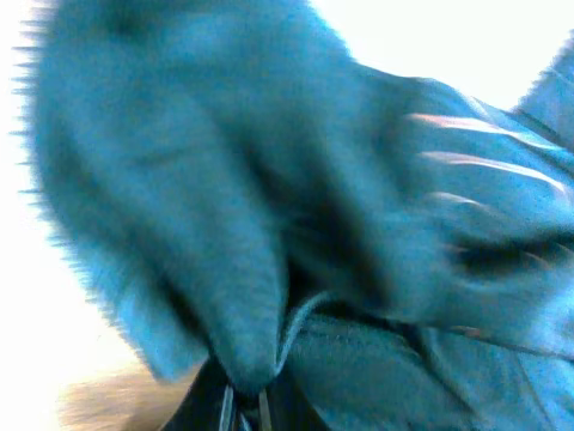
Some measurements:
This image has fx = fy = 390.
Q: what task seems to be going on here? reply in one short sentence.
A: it looks like a gripper is handling a piece of teal cloth, maybe picking it up or folding it.
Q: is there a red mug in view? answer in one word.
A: no
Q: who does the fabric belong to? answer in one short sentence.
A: i can't tell from the photo who it belongs to.
Q: How far are the spot at (347, 240) and the point at (439, 398) from each other? Roughly is fine.
A: 7 centimeters
